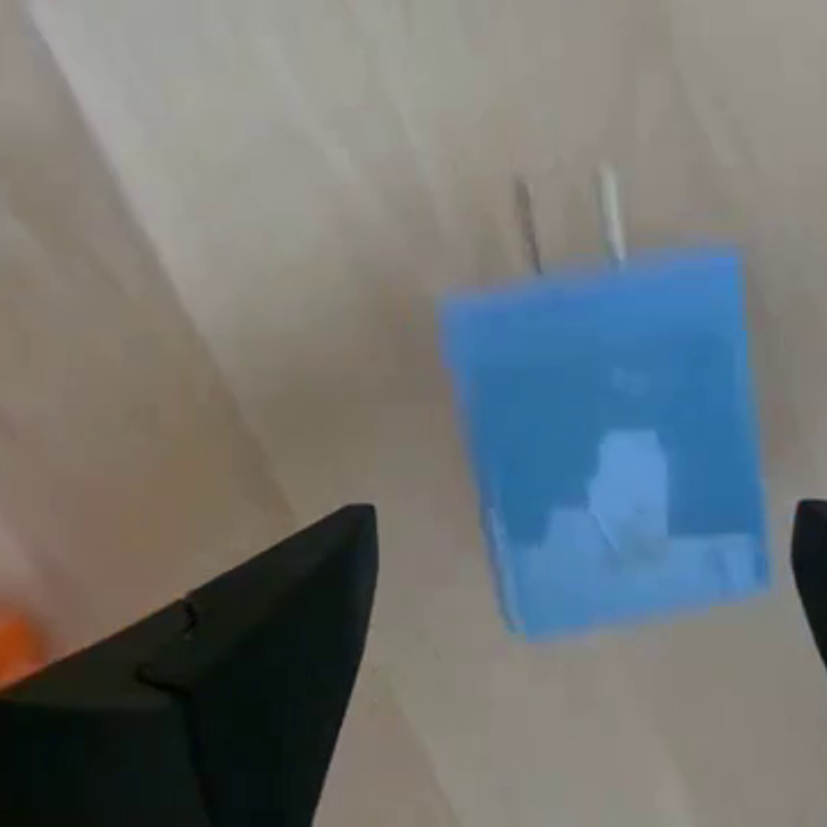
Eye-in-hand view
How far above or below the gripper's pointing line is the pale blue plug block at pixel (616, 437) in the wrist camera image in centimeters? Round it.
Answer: 1 centimeter up
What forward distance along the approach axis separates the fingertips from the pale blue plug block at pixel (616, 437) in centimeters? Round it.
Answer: 1 centimeter
